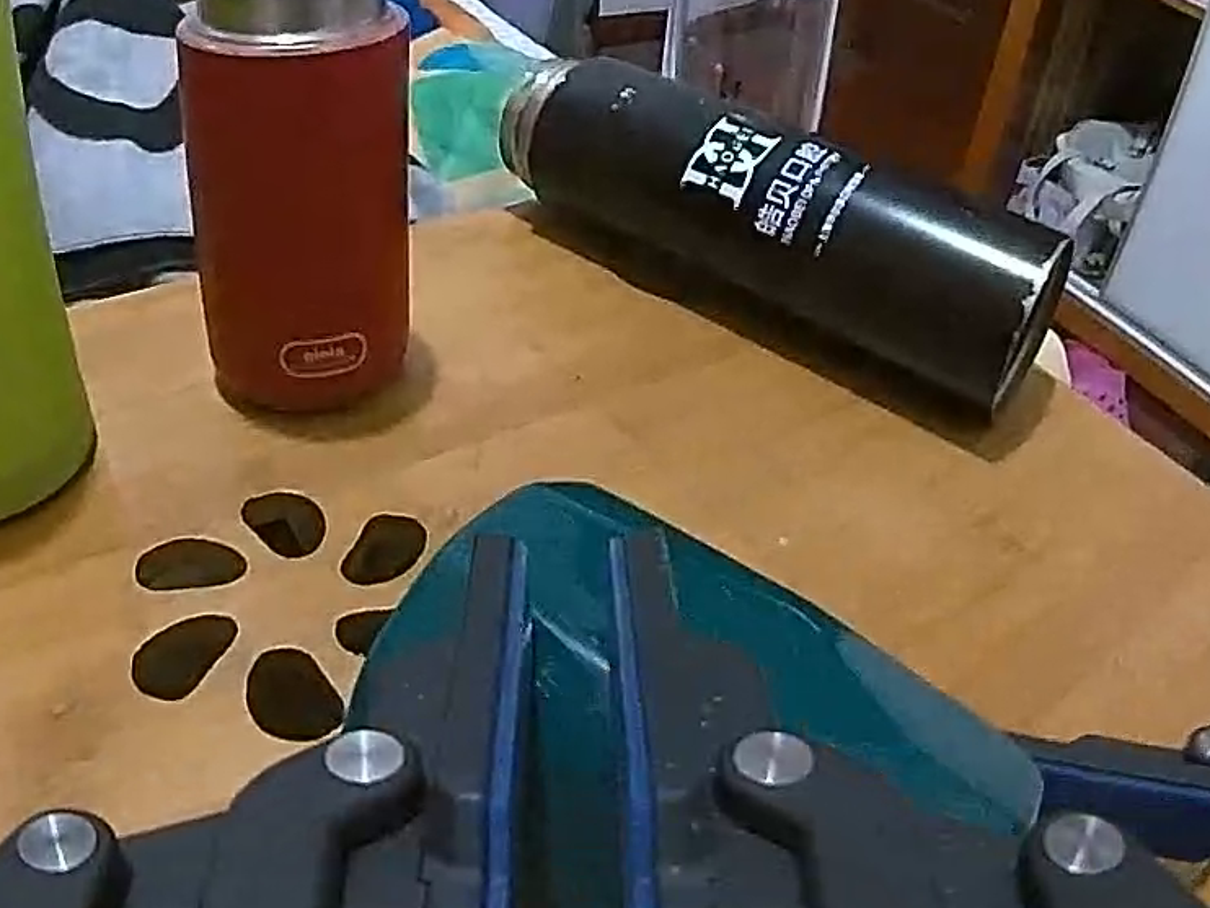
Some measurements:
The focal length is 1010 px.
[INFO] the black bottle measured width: 5.5 centimetres
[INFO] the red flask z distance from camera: 22.3 centimetres
